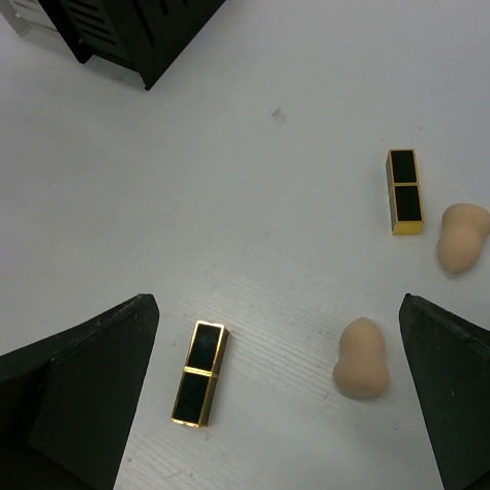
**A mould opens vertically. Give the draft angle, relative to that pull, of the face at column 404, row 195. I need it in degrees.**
89°

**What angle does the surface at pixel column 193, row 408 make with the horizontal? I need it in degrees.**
1°

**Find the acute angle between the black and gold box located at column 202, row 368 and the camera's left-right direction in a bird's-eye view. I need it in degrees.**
76°

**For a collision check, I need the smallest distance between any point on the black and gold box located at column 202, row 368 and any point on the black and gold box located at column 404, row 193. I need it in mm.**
157 mm

